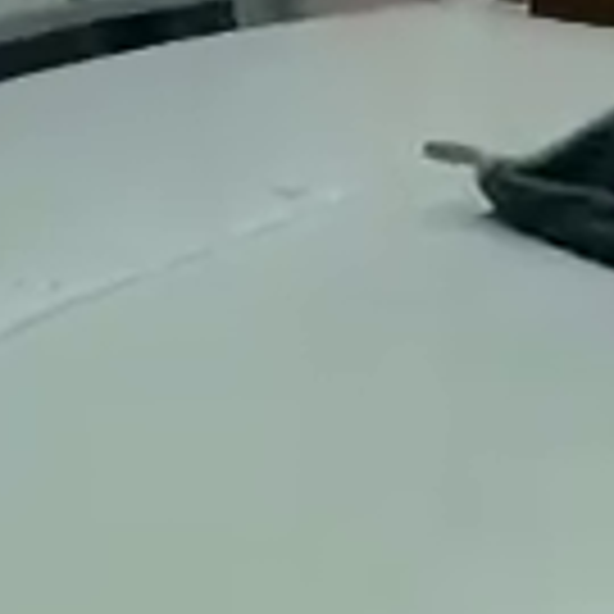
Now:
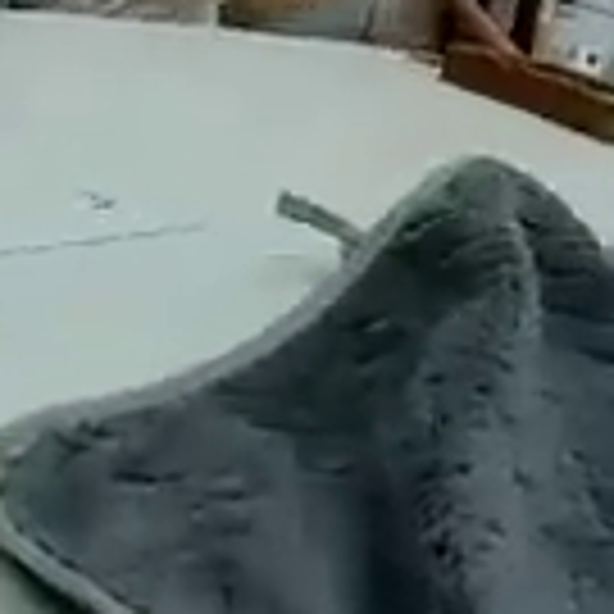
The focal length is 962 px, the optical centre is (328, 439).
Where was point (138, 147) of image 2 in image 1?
[302, 140]
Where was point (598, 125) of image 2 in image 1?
out of view
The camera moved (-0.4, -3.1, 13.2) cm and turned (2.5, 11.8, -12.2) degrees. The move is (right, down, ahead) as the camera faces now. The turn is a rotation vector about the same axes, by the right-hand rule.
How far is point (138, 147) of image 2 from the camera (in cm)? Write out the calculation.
Same point in image 1: (302, 140)
Lens distortion: too large to triangulate
Estimated depth: about 48.8 cm
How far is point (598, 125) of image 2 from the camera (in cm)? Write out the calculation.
Same point in image 1: out of view, so can't triangulate
Estimated depth: about 107.0 cm
